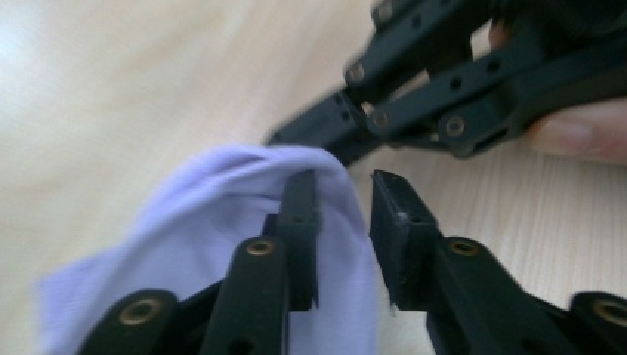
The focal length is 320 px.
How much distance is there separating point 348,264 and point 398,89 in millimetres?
64

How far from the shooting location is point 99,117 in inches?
5.12

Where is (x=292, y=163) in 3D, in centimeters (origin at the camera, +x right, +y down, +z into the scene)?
(-0.6, -0.4, 8.9)

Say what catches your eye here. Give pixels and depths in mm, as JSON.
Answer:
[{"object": "small lavender cloth", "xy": [224, 222], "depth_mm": 98}]

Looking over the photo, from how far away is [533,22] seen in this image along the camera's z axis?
3.24 inches

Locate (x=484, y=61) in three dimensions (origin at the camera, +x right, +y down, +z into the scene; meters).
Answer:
(0.046, -0.032, 0.086)

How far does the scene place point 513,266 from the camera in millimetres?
144

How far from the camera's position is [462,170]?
15.6 cm

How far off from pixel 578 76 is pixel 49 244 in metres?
0.164

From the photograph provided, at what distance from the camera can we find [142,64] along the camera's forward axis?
0.143 m

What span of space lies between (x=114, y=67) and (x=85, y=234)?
0.074m

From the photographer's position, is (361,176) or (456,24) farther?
(361,176)

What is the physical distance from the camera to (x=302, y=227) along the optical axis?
7.1cm

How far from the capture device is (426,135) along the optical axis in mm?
101

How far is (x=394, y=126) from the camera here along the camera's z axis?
97 millimetres

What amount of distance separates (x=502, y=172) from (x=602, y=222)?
0.059m

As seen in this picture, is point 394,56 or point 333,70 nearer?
point 394,56
